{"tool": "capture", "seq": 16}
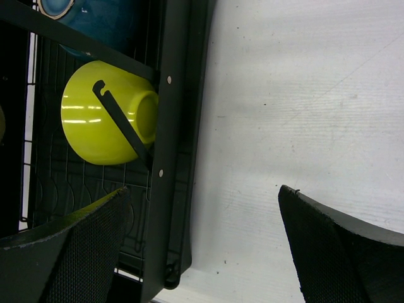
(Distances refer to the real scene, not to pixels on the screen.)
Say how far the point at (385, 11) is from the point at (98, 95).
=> 28.1 cm
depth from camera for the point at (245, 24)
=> 29.7 cm
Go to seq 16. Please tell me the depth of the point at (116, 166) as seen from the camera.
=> 35.4 cm
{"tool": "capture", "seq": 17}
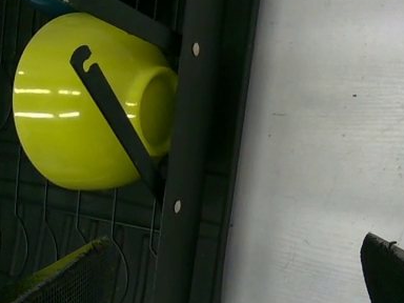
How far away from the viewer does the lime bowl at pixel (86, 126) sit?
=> 22.0 cm
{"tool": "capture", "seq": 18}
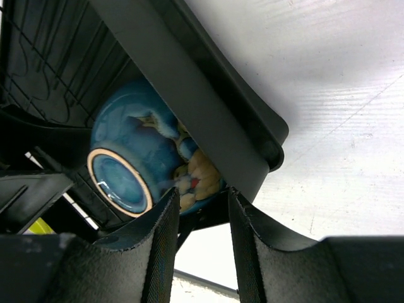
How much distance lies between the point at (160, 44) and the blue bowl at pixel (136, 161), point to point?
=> 8.6 cm
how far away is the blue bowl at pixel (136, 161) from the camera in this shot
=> 17.0 cm
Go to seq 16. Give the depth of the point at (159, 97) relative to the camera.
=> 23.1 cm
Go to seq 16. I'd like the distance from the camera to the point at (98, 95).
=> 17.6 cm
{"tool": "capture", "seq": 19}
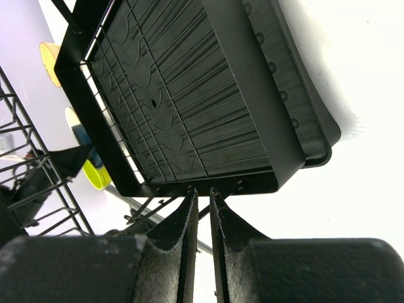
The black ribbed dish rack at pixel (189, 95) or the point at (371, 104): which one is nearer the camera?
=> The point at (371, 104)
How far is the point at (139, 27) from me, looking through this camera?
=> 34.0 cm
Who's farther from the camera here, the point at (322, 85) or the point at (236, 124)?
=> The point at (236, 124)
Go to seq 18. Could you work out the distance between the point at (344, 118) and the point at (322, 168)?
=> 5.5 cm
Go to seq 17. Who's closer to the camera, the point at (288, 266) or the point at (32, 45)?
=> The point at (32, 45)
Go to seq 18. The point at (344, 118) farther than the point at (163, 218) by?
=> 10.6 cm
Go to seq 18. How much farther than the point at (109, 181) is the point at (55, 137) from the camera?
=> 8.6 cm
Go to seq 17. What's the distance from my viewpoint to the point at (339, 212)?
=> 28.7 cm
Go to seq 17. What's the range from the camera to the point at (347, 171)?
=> 28.5 cm
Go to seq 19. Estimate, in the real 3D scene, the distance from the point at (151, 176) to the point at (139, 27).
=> 27.4 cm
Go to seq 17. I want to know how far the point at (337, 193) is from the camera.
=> 28.8 cm
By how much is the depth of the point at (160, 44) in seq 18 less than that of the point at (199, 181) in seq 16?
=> 15.6 cm
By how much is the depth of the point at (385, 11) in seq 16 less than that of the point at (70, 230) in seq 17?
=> 13.2 cm
